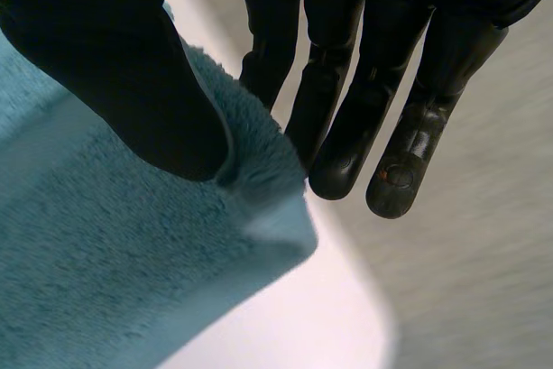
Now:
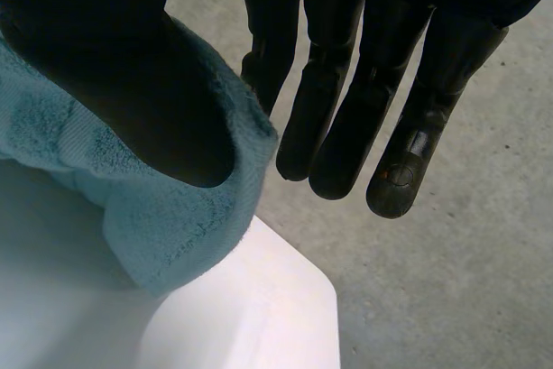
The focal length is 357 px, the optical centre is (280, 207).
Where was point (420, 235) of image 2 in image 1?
[514, 320]
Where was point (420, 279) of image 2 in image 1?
[494, 364]
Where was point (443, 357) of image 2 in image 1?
out of view
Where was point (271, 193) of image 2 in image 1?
[363, 214]
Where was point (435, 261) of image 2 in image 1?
[520, 354]
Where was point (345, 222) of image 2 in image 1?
[431, 273]
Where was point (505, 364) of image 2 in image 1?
out of view
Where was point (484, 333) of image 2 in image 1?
out of view
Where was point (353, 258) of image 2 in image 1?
[425, 312]
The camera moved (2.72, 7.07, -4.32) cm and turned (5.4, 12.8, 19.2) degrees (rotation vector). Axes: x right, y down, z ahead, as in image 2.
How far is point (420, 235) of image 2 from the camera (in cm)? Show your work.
Same point in image 1: (514, 320)
Lens distortion: small
Without the rotation = (514, 320) rotated by (-5.4, -12.8, -19.2) degrees = (444, 278)
Shift in y = 278 − 235 = 43 px
Pixels from centre = 278 − 207 = 71 px
Depth = (focal length × move down − pixels from centre × move ahead) / shift = (357 × 7.07 − 71 × (-4.32)) / 43 = (2523.99 − (-306.72)) / 43 = 2830.71 / 43 = 65.8 cm
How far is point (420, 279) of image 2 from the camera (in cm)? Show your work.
Same point in image 1: (494, 364)
Lens distortion: small
Without the rotation = (494, 364) rotated by (-5.4, -12.8, -19.2) degrees = (444, 323)
Shift in y = 323 − 279 = 44 px
Pixels from centre = 323 − 207 = 116 px
Depth = (focal length × move down − pixels from centre × move ahead) / shift = (357 × 7.07 − 116 × (-4.32)) / 44 = (2523.99 − (-501.12)) / 44 = 3025.11 / 44 = 68.8 cm
